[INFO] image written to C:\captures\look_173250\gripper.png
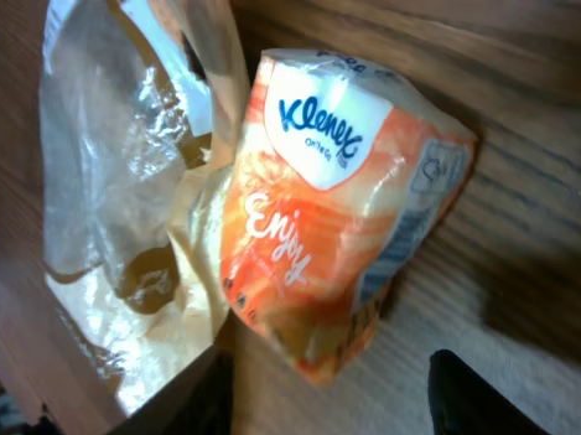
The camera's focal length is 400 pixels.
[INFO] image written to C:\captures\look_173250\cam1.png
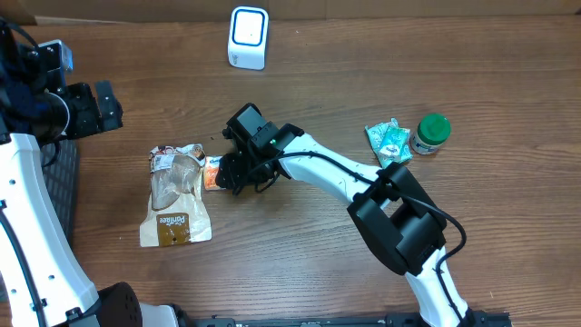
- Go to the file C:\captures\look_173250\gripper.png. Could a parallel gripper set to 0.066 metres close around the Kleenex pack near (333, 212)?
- Yes.
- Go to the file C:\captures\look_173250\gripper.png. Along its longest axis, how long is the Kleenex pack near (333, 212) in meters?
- ~0.077 metres.
